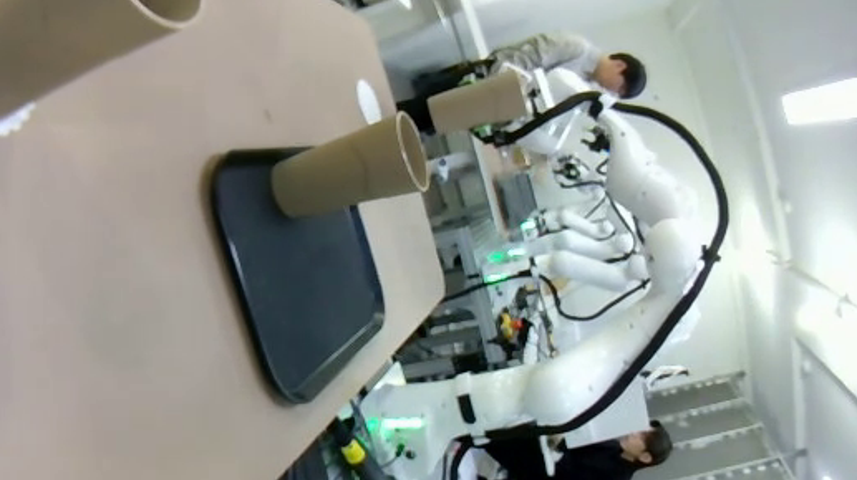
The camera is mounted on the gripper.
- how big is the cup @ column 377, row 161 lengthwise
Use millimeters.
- 170 mm
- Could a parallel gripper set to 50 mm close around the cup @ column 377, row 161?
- no
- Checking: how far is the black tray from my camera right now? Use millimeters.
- 685 mm
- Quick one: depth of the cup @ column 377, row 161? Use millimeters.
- 594 mm
